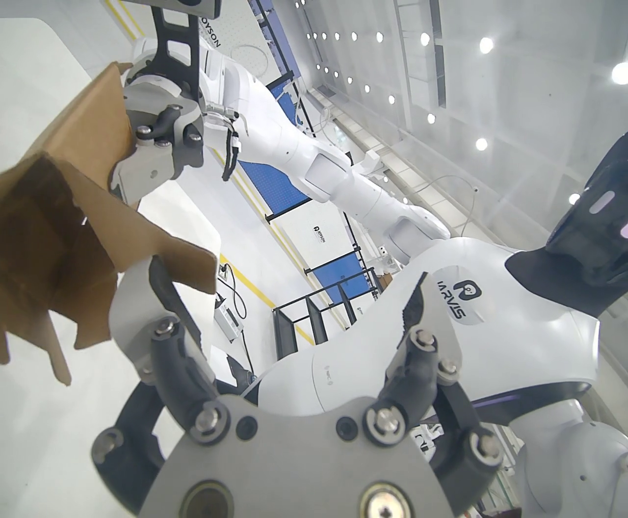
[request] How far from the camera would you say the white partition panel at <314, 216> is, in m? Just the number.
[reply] 3.8
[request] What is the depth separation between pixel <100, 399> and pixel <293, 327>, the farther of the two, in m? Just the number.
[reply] 2.3
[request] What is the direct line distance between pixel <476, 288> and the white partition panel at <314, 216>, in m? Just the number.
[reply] 3.5
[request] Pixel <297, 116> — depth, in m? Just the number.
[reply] 2.7
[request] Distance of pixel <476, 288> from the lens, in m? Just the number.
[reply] 0.3
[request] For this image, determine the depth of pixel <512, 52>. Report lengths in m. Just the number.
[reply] 2.4
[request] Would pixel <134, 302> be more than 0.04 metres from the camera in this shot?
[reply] yes
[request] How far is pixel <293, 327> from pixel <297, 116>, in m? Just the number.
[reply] 2.4
